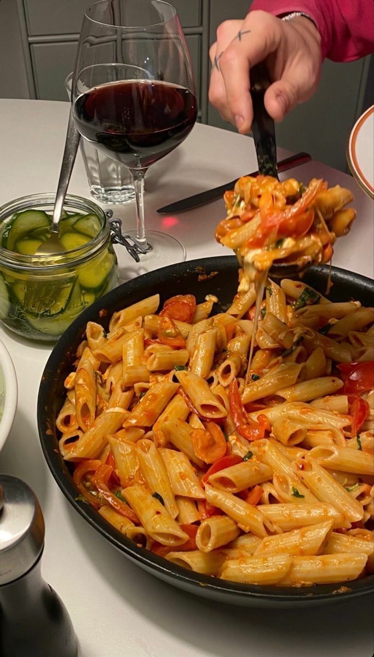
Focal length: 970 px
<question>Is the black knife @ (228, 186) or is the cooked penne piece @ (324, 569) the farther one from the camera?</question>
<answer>The black knife</answer>
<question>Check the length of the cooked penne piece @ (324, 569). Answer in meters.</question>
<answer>Approx. 0.057 meters</answer>
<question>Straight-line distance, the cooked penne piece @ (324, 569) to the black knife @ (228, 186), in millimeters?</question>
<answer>Approx. 451 millimeters</answer>
